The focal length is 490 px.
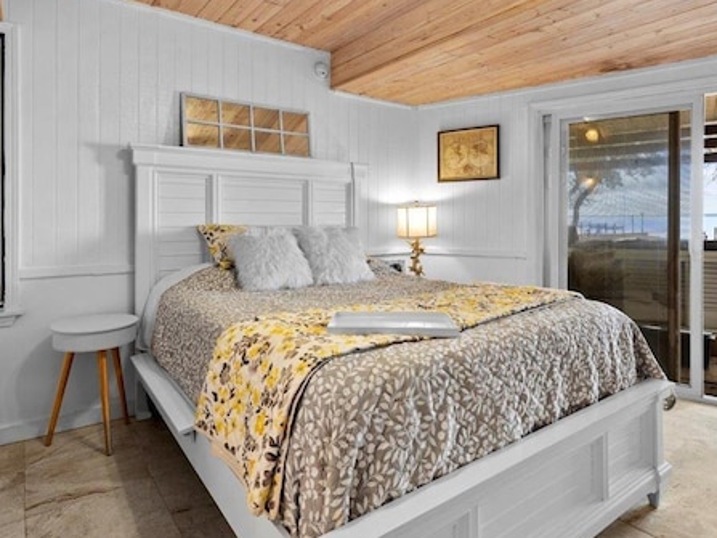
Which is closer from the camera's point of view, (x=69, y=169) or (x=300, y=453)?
(x=300, y=453)

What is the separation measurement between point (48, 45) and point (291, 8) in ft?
4.46

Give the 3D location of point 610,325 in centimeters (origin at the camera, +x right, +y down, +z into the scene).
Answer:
(106, 23, 203)

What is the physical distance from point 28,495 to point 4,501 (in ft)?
0.27

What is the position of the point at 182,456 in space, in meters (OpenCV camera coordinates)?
(-0.88, 0.94, 2.52)

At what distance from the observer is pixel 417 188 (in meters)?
4.56

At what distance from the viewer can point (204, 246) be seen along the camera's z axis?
10.5 feet

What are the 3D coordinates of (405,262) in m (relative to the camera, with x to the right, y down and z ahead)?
(0.44, -0.07, 4.51)

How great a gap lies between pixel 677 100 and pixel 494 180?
4.59ft

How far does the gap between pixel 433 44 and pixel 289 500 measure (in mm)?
2558

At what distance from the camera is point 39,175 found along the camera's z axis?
2.72 meters

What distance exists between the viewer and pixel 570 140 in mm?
3844

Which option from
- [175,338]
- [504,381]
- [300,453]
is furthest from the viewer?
[175,338]

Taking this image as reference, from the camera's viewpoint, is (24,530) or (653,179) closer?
(24,530)

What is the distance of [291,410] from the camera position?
50.5 inches

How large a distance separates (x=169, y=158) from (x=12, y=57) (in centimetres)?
90

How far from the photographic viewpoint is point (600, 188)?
3.71 meters

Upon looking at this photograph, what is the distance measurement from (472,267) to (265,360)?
313 centimetres

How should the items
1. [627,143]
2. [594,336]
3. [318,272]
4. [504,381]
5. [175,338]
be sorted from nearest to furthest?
[504,381]
[594,336]
[175,338]
[318,272]
[627,143]

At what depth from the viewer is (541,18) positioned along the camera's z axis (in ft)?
8.06

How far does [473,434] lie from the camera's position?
1.46 metres

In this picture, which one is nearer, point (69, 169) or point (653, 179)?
point (69, 169)

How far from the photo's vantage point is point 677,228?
11.0ft
